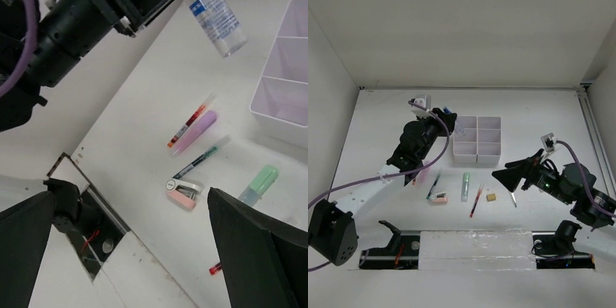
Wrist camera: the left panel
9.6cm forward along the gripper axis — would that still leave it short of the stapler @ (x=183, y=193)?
yes
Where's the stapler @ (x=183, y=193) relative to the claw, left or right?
Should be right.
